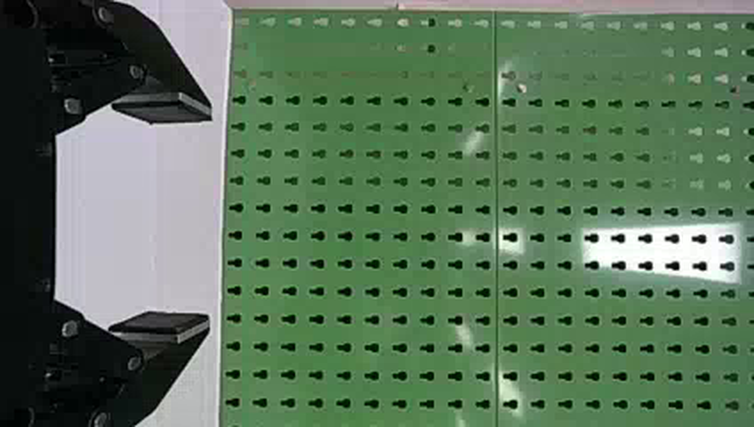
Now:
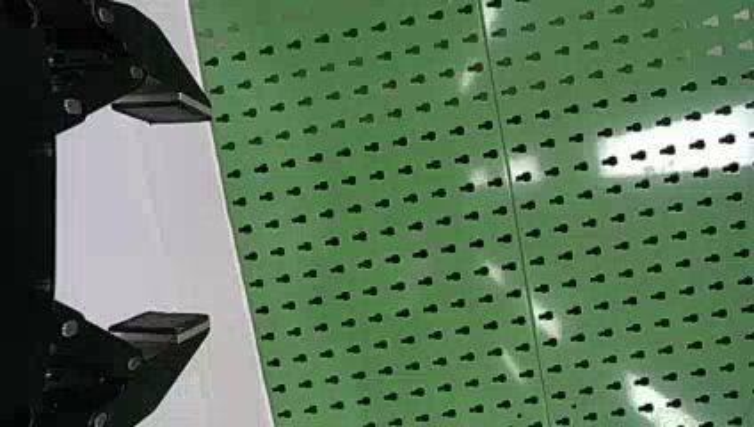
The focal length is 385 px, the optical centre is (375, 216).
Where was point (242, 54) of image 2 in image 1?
[270, 98]
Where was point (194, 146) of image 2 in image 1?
[205, 176]
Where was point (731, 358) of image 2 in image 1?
out of view
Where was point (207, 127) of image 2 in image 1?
[221, 158]
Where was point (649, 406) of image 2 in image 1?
out of view
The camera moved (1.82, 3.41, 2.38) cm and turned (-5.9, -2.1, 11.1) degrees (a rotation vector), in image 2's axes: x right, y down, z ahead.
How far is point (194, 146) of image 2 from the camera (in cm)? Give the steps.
Same point in image 1: (205, 176)
Lens distortion: small
Without the rotation = (205, 176) rotated by (5.9, 2.1, -11.1) degrees = (211, 169)
Shift in y = 169 − 146 = 23 px
Pixels from centre = 169 − 216 = -47 px
Depth = (focal length × move down − pixels from centre × move ahead) ÷ shift = (385 × 3.41 − (-47) × 2.38) ÷ 23 = (1312.85 − (-111.86)) ÷ 23 = 1424.71 ÷ 23 = 61.9 cm
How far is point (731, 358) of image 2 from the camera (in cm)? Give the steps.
Same point in image 1: out of view, so can't triangulate
Depth by eye ≈ 67.6 cm
